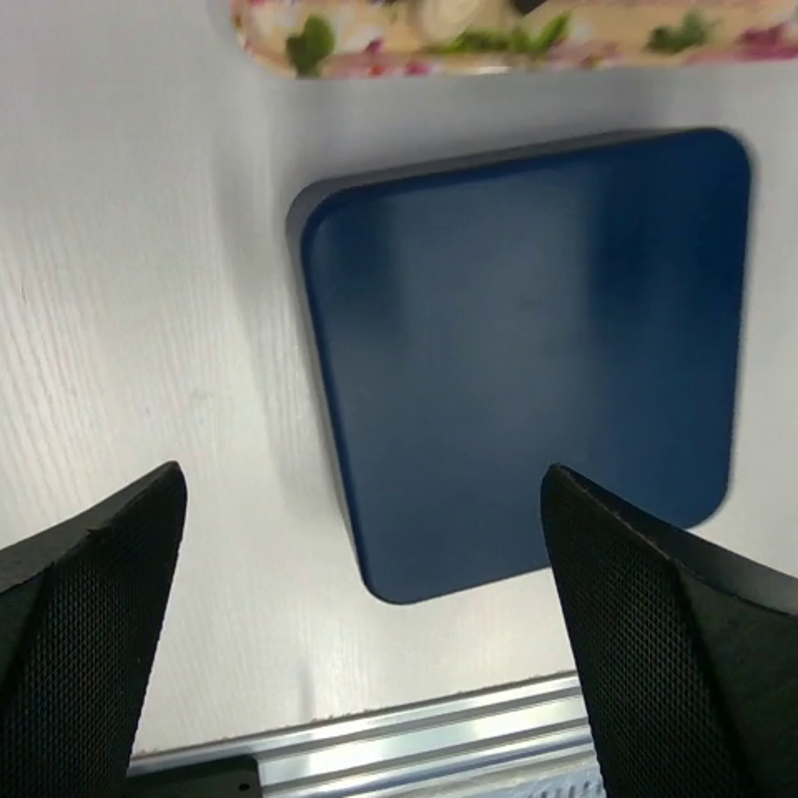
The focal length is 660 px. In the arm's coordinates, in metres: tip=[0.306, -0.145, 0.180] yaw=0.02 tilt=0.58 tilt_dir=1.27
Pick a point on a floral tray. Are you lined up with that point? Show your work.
Floral tray: at (300, 37)
Spot straight below the gripper: (295, 336)
Offset right in the image ≈ 0.006 m
Offset up in the image ≈ 0.119 m
Image right, in the arm's axes = (cos(yaw), sin(yaw)) = (cos(0.02), sin(0.02)) = (1.000, 0.020)
Image up, in the arm's axes = (-sin(yaw), cos(yaw)) = (-0.020, 1.000)
Move = offset right * image right + offset up * image up = 0.006 * (1.000, 0.020) + 0.119 * (-0.020, 1.000) = (0.004, 0.119) m
New position = tip + move = (0.306, -0.145) + (0.004, 0.119) = (0.310, -0.026) m
Distance to move = sqrt(0.004^2 + 0.119^2) = 0.119 m
Lined up (within 0.02 m)? 0.119 >= 0.02, so no
